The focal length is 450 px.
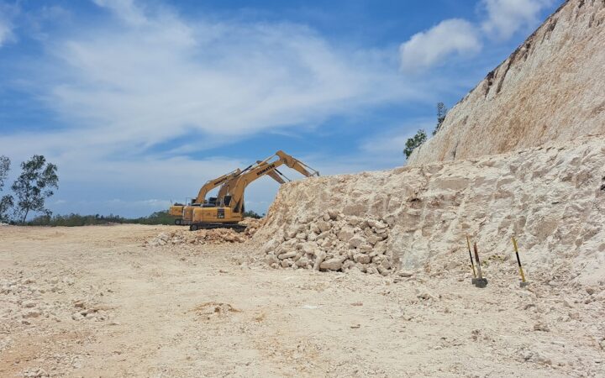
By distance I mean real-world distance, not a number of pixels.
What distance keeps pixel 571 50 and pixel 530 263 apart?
9391 millimetres

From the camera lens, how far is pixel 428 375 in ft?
14.6

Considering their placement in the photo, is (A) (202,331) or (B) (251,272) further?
(B) (251,272)

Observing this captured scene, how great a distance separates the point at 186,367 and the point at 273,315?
2.16 m

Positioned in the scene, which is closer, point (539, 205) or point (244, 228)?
point (539, 205)

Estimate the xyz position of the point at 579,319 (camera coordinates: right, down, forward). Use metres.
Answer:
(3.61, 1.70, 5.85)

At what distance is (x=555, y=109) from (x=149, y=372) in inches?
514

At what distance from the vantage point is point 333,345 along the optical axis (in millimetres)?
5367

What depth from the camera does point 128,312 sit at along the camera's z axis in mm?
7219

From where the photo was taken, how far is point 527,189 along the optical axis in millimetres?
9188

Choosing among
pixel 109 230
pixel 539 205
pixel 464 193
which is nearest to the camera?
pixel 539 205

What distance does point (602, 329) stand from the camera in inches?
215

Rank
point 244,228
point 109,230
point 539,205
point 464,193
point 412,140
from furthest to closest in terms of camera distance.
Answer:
point 412,140 > point 109,230 > point 244,228 > point 464,193 > point 539,205

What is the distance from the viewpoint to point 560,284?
7098 mm

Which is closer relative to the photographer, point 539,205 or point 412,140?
point 539,205

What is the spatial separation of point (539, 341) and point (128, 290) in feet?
23.8

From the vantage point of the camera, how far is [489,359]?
474 centimetres

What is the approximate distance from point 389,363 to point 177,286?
18.7 ft

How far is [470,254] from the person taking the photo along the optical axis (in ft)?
28.0

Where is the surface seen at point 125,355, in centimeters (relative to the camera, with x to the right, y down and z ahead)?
(-206, 194, 523)

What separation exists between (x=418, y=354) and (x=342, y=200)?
8641 mm

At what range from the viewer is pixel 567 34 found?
14.8 m

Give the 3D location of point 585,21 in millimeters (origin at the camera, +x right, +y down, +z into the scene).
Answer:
(8923, -5290, 14172)
